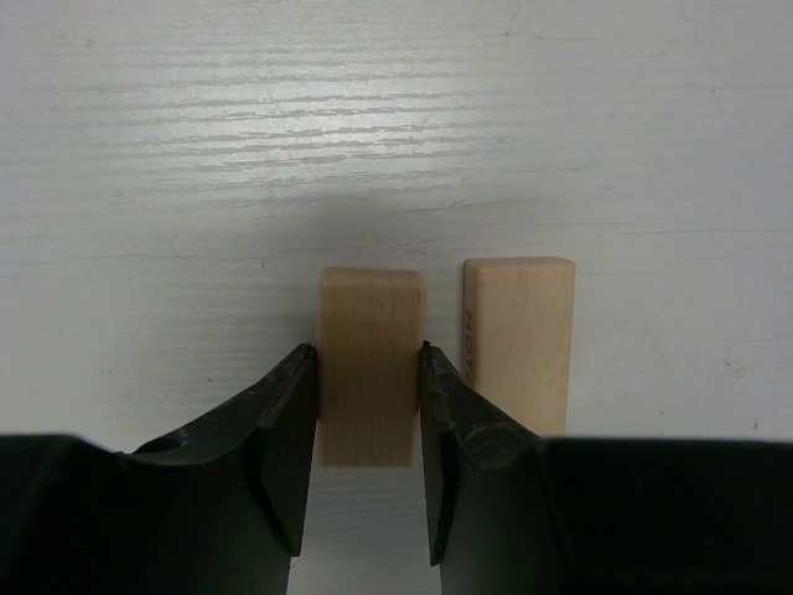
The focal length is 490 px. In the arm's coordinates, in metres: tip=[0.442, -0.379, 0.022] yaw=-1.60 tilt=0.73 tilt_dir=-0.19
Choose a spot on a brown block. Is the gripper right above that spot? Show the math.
Brown block: pixel (369, 322)
Where the gripper would land: (369, 356)
Offset right in the image ≈ 0.000 m
Offset up in the image ≈ 0.013 m
Image right, in the arm's axes = (cos(yaw), sin(yaw)) = (cos(-1.60), sin(-1.60)) = (-0.029, -1.000)
Image up, in the arm's axes = (-sin(yaw), cos(yaw)) = (1.000, -0.029)
Move = offset right · image right + offset up · image up = 0.000 · (-0.029, -1.000) + 0.013 · (1.000, -0.029) = (0.013, 0.000) m
Goal = tip + move = (0.442, -0.379) + (0.013, 0.000) = (0.455, -0.379) m
Distance to move = √(0.013² + 0.000²) = 0.013 m
Lined up (within 0.02 m)? 0.013 < 0.02, so yes
